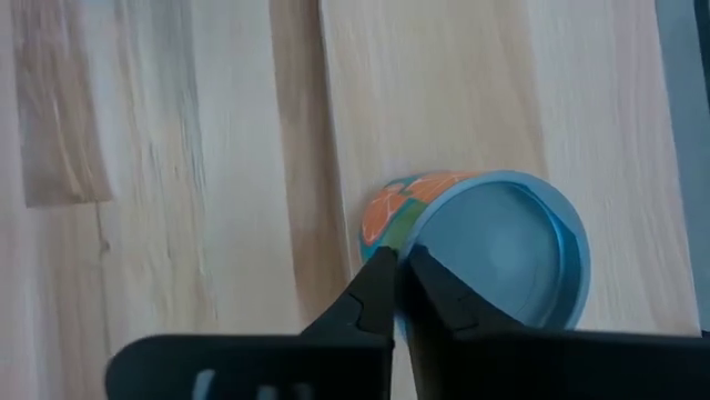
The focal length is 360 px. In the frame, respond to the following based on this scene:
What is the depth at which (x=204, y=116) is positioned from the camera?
0.643 ft

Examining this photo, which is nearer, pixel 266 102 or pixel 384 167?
pixel 384 167

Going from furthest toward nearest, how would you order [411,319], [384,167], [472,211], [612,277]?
[612,277] → [384,167] → [472,211] → [411,319]

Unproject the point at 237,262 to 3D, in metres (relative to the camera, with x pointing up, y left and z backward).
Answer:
(-0.033, 0.066, -0.196)

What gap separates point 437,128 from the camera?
0.174 metres

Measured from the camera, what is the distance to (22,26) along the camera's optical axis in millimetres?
182

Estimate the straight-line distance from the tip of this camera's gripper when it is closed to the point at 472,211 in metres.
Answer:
0.031

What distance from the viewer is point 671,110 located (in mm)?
200

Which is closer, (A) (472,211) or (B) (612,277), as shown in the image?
(A) (472,211)

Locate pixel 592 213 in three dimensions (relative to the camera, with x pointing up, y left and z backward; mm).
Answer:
(-6, -122, -188)

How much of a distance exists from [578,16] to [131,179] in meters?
0.253

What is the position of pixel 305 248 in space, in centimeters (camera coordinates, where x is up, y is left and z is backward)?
(-2.6, 3.0, -20.3)

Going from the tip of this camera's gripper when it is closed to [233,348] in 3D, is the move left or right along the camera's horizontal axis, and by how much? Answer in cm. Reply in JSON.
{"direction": "left", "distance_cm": 2.3}

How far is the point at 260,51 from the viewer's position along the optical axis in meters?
0.203

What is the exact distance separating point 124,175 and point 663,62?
30.1 centimetres

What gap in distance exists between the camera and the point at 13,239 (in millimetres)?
177

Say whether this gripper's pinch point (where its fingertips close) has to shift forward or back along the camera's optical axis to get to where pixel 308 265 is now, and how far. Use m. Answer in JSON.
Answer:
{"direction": "forward", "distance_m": 0.094}

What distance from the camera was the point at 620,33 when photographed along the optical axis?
19.6cm

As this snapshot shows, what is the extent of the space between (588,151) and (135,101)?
0.791 ft

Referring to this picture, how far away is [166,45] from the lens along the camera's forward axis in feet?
0.637

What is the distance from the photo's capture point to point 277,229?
0.201 metres

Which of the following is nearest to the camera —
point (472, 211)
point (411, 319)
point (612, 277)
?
point (411, 319)

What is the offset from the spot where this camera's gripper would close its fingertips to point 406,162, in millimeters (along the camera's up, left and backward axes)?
(37, -11, -60)

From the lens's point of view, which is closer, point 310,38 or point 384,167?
point 384,167

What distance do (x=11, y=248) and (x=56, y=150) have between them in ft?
0.172

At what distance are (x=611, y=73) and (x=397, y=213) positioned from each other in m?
0.163

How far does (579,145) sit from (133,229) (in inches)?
9.37
